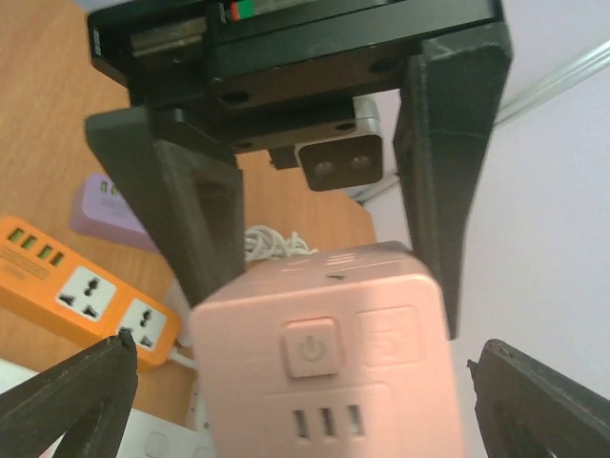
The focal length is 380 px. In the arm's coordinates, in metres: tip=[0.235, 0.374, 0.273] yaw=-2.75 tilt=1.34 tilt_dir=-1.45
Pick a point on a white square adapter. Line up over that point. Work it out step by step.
White square adapter: pixel (322, 350)
Spot straight below the gripper: (304, 359)
Gap right in the image ≈ -0.008 m (as if seen from straight overhead; perspective puts the point's pixel right of the landing spot)
Gap up in the image ≈ -0.004 m
Image right, in the arm's axes = (cos(yaw), sin(yaw)) = (cos(-2.75), sin(-2.75)) = (-0.924, -0.382)
Image up, in the arm's axes = (-sin(yaw), cos(yaw)) = (0.382, -0.924)
Move = gap right × image right + gap up × image up = -0.008 × (-0.924, -0.382) + (-0.004) × (0.382, -0.924) = (0.006, 0.007) m
New position = tip + move = (0.235, 0.374) + (0.006, 0.007) = (0.241, 0.381) m
Length of the move = √(0.006² + 0.007²) = 0.009 m
Lined up already (within 0.02 m)? 0.009 < 0.02, so yes
